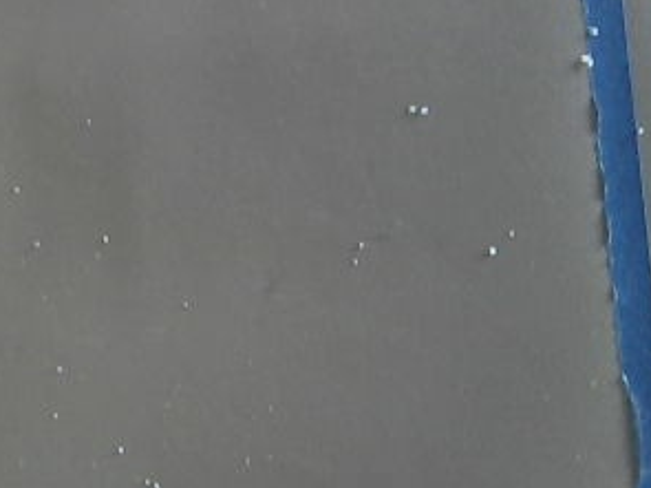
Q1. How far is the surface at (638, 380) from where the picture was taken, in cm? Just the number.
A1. 24.7

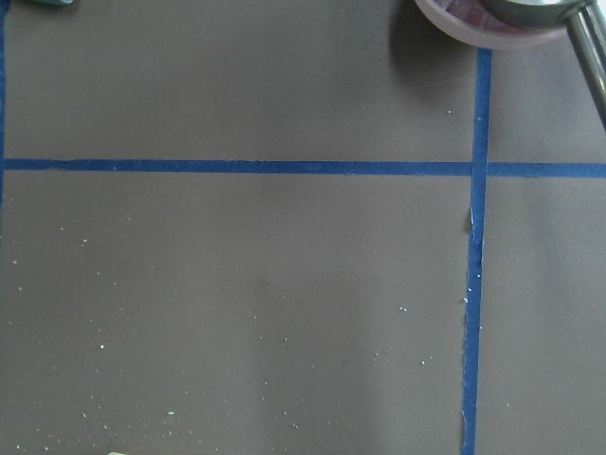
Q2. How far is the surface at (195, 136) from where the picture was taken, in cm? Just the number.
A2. 35.1

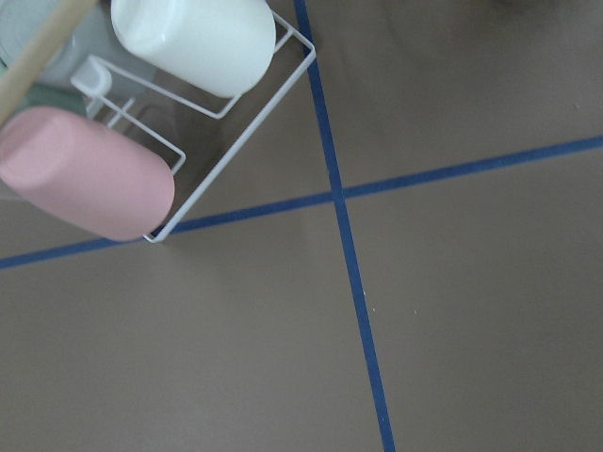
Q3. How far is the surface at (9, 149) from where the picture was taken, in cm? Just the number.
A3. 24.5

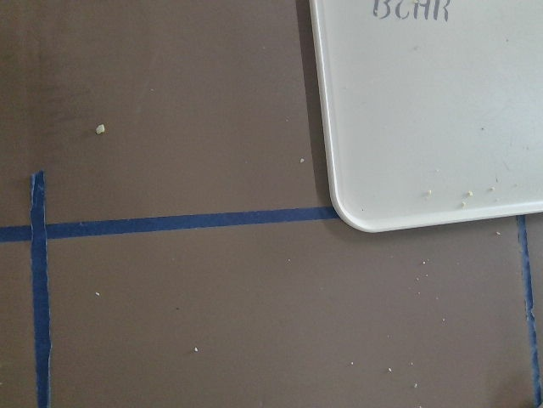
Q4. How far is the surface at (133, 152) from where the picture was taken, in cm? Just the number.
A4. 27.3

